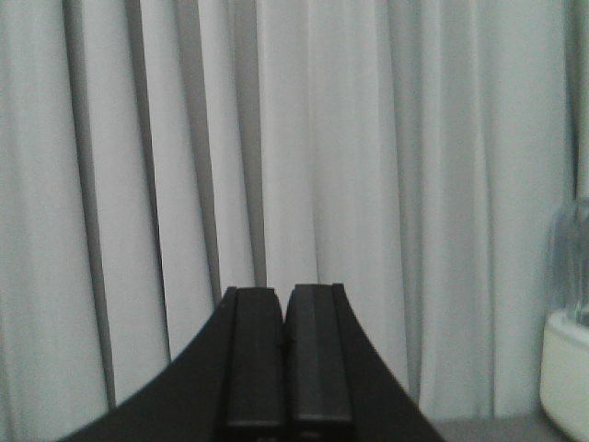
[request] Estimate the real-world distance between the point at (x=490, y=134) and the point at (x=63, y=401).
[reply] ~31.2 in.
[request] Distance of the point at (x=421, y=284) from the lens?
[reply] ~28.5 in.
[request] I'm wondering how far the point at (x=247, y=419) is from the point at (x=402, y=401).
[reply] ~1.0 in.
[request] So how far is the point at (x=421, y=284) from the point at (x=179, y=26)?
[reply] ~21.4 in.
[request] Camera-to-point at (x=247, y=419) range?
[reply] ~2.8 in.
[request] Quick one: depth of the point at (x=63, y=401)?
[reply] ~28.3 in.
[request] Check which of the point at (x=290, y=288) and the point at (x=402, y=401) is farther from the camera.
[reply] The point at (x=290, y=288).
[request] depth of the point at (x=490, y=134)
[reply] ~28.5 in.
